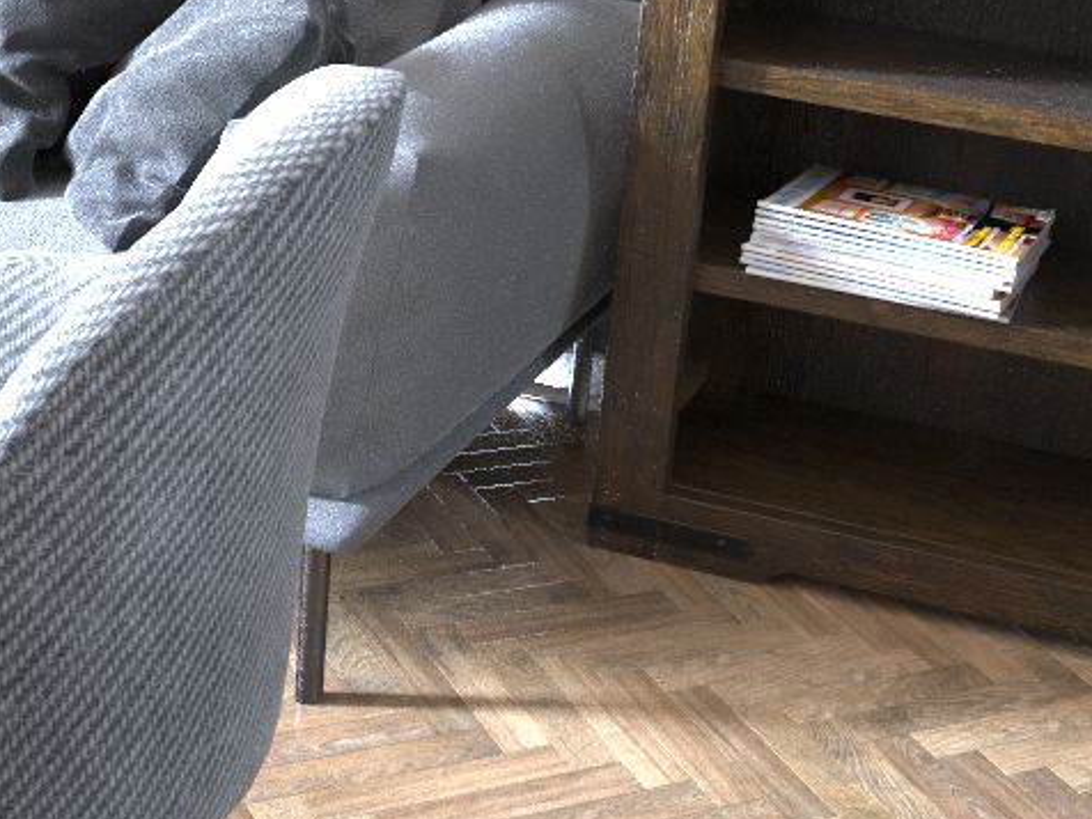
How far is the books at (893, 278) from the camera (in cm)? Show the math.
Endpoints: (740, 254), (1014, 304)
Physical size: about 32.8 cm
Size in pixels = sqrt((1014 - 740)^2 + (304 - 254)^2) = 279 px
Focal length: about 2030 px
Distance from the camera = focal length * physical size / size in pixels = 2030 * 32.8 / 279 = 238.7 cm
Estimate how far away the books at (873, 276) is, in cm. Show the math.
Endpoints: (740, 254), (1006, 302)
Physical size: about 31.8 cm
Size in pixels = sqrt((1006 - 740)^2 + (302 - 254)^2) = 270 px
Distance from the camera = focal length * physical size / size in pixels = 2030 * 31.8 / 270 = 239.1 cm
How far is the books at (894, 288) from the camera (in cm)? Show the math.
Endpoints: (741, 259), (1012, 309)
Physical size: about 32.6 cm
Size in pixels = sqrt((1012 - 741)^2 + (309 - 259)^2) = 276 px
Distance from the camera = focal length * physical size / size in pixels = 2030 * 32.6 / 276 = 239.8 cm
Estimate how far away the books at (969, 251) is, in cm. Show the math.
Endpoints: (756, 229), (1048, 234)
Physical size: about 34.3 cm
Size in pixels = sqrt((1048 - 756)^2 + (234 - 229)^2) = 292 px
Distance from the camera = focal length * physical size / size in pixels = 2030 * 34.3 / 292 = 238.5 cm
